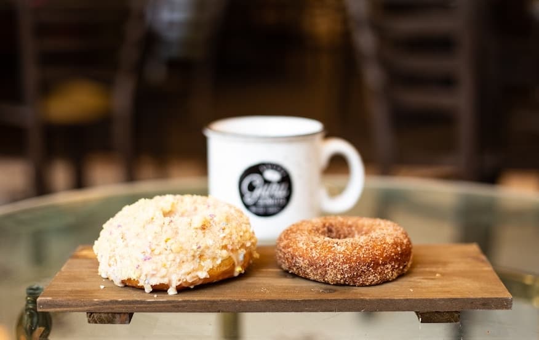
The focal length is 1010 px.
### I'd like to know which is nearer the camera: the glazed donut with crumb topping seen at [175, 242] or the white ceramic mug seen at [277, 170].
glazed donut with crumb topping

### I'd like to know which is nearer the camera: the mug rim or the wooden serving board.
wooden serving board

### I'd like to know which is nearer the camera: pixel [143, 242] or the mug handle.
pixel [143, 242]

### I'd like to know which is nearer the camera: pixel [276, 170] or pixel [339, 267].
pixel [339, 267]

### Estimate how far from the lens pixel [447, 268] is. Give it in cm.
66.7

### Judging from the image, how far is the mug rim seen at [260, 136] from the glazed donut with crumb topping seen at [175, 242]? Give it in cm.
13.7

